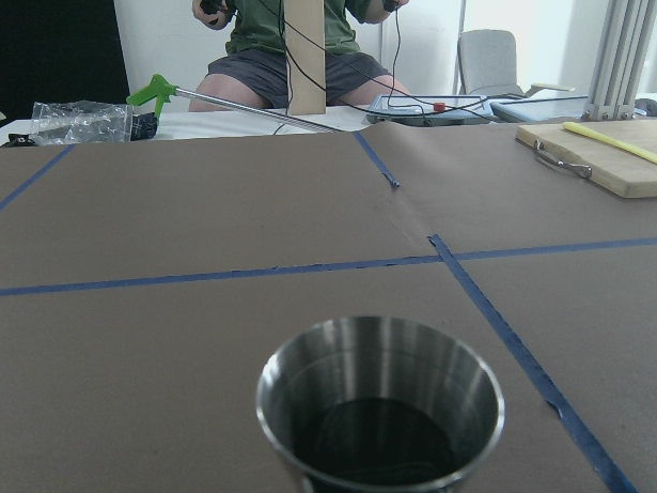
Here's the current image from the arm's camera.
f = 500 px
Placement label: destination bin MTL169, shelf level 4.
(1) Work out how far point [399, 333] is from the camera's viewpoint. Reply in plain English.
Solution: 16.3 centimeters, roughly.
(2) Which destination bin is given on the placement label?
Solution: The destination bin is MTL169.
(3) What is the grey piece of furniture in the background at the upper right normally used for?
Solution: Sitting on
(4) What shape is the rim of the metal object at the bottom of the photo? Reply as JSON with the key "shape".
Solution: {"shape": "round"}
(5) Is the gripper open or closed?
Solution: Can't tell; no gripper fingers are visible
